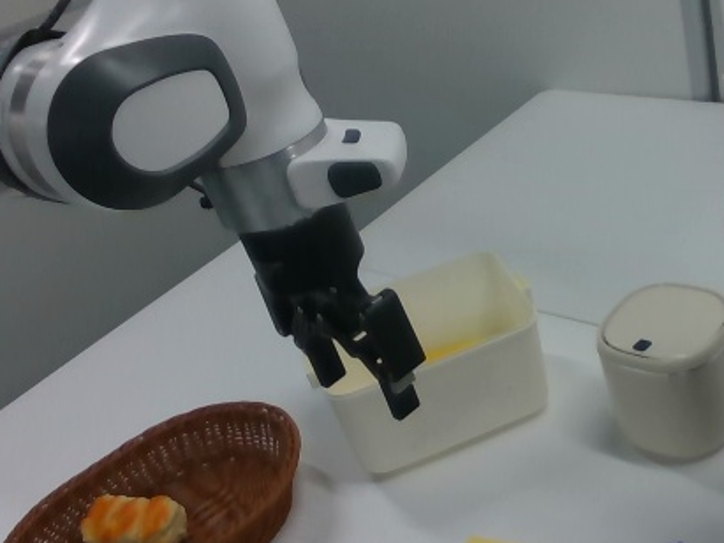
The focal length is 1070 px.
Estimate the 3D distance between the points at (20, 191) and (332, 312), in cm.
20.9
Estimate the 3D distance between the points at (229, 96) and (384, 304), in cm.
17.0
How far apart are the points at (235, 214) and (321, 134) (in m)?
0.074
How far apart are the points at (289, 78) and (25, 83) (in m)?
0.150
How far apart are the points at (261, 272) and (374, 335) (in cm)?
8.7
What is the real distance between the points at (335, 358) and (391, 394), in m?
0.094
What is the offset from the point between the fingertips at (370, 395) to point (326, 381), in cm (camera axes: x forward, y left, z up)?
2.4, 3.7, 0.9
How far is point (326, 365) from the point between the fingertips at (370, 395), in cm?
4.7
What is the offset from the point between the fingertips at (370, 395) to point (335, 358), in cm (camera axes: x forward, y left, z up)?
2.5, 3.1, 2.6
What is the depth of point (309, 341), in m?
0.801
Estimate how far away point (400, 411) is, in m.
0.758
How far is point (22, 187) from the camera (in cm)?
63.3
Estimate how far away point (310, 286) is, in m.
0.708
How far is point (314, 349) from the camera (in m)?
0.810
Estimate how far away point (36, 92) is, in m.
0.574
